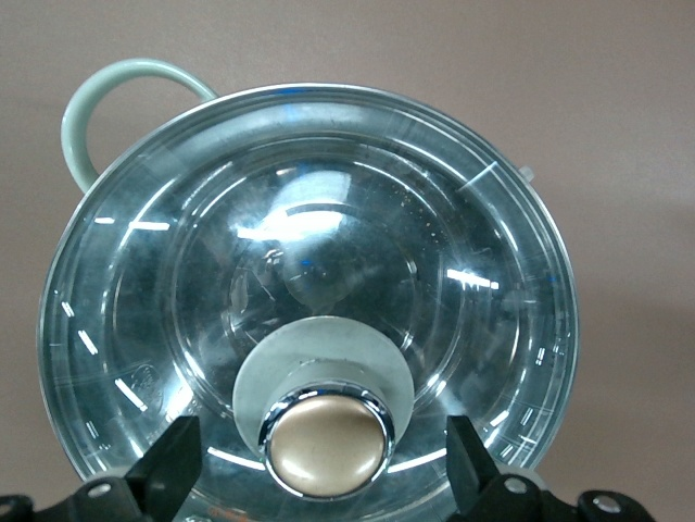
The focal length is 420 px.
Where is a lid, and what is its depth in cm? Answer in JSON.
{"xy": [283, 206], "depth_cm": 21.6}
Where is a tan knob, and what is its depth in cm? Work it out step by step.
Position in the image: (327, 440)
Edge pixels: (269, 446), (384, 446)
Size in the image = 384 - 269 = 115 px
Real size ≈ 3.7 cm
Distance from the camera = focal length · real size / size in the image = 420 · 3.7 / 115 = 13.5 cm
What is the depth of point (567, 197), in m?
0.329
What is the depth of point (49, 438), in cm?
32.8
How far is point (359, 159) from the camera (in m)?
0.198
